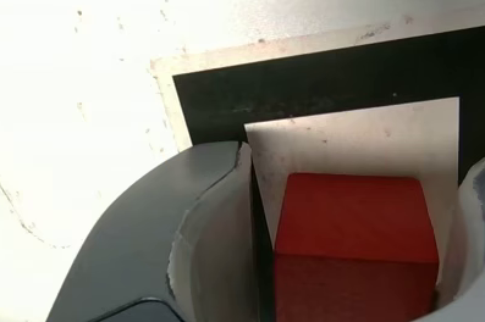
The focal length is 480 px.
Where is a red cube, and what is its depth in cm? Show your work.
Position in the image: (354, 242)
Edges: (275, 253), (436, 253)
Apparent span = 436 - 275 = 161 px
Actual span ~ 3.9 cm
Distance from the camera = focal length * actual span / apparent span = 480 * 3.9 / 161 = 11.6 cm
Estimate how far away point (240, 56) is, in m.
0.134
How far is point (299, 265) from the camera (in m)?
0.120
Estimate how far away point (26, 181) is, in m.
0.172
